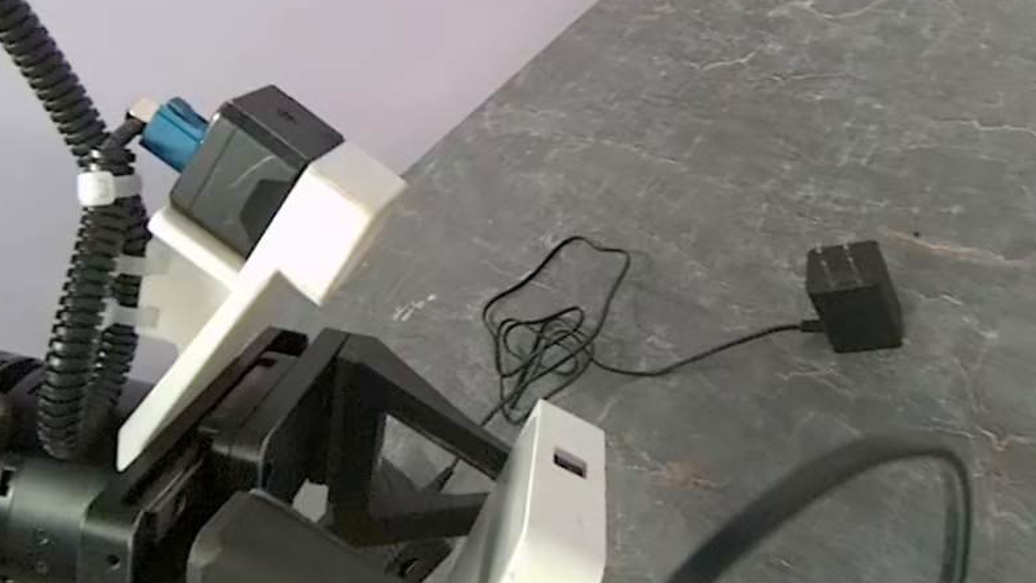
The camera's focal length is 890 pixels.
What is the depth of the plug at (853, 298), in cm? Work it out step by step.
Physical span ~ 5.3 cm
Edges: (843, 245), (864, 350)
Apparent span = sqrt((864 - 843)**2 + (350 - 245)**2) = 107 px
Depth = focal length * physical span / apparent span = 890 * 5.3 / 107 = 44.1 cm
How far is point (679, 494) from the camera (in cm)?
44.4
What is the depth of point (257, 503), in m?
0.21
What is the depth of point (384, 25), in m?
0.78
